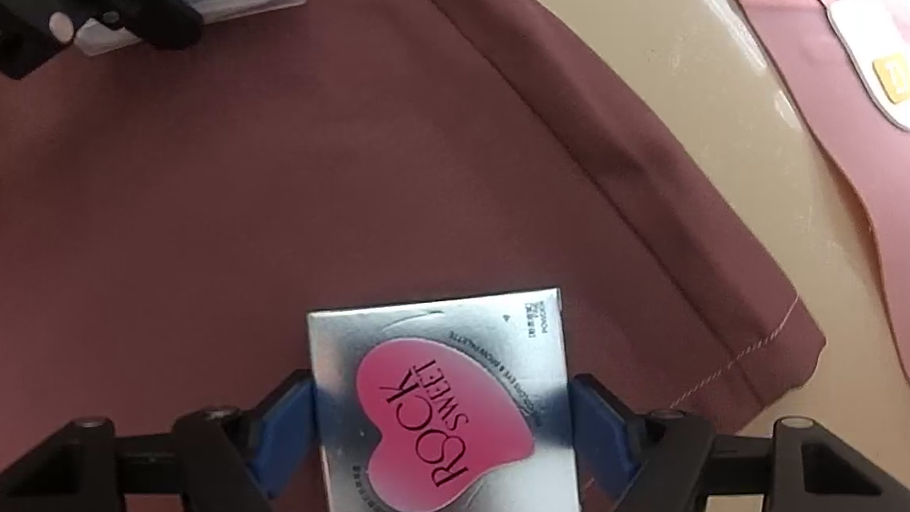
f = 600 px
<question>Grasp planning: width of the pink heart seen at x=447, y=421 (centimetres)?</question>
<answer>3.1</answer>
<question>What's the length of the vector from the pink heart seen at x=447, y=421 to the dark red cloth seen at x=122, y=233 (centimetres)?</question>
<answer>11.5</answer>
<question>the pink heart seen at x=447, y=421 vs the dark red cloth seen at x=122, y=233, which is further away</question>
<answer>dark red cloth</answer>
